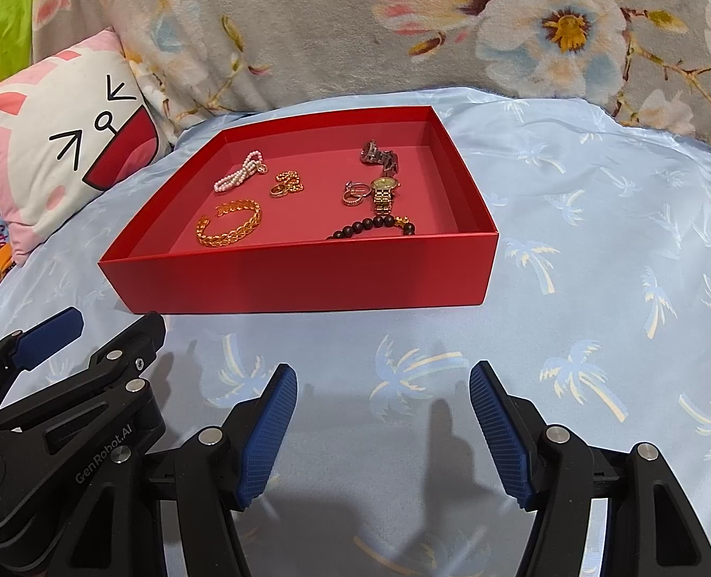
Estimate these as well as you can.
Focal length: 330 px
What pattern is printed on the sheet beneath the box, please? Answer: Palm trees
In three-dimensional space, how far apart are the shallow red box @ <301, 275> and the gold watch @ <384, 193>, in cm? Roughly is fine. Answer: 12
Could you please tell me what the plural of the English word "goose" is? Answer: Geese
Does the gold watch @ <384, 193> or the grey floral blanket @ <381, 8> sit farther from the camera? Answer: grey floral blanket
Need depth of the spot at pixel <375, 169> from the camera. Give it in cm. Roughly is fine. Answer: 31
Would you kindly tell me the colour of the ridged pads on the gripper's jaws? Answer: Dark blue
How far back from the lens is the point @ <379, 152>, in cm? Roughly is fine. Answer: 31
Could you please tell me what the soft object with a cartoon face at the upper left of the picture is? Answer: A pillow or plush cushion
